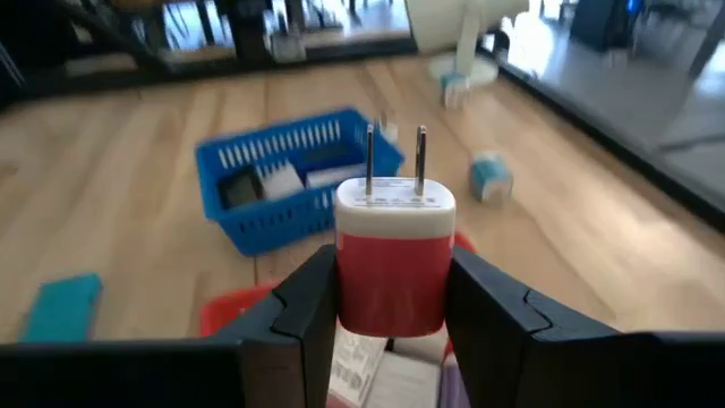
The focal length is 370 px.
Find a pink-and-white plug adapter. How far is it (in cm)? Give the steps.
Location: (394, 255)
Endpoints: (337, 231), (453, 231)
Span in the image = 453 − 337 = 116 px
Physical span ≈ 2.9 cm
Distance = focal length × physical span ÷ span in the image = 370 × 2.9 ÷ 116 = 9.2 cm
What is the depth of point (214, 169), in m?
0.322
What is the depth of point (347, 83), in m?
0.558
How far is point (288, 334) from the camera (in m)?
0.059
